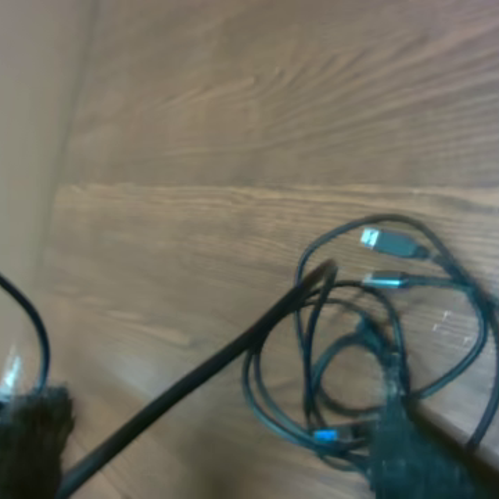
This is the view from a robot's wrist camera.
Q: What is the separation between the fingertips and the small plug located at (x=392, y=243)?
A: The straight-line distance between the gripper tips and the small plug located at (x=392, y=243) is 25.9 centimetres.
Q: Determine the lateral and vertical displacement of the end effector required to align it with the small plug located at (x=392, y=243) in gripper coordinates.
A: To line the gripper up with the small plug located at (x=392, y=243) in its own frame, it should move 11.7 centimetres to the right and 6.0 centimetres down.
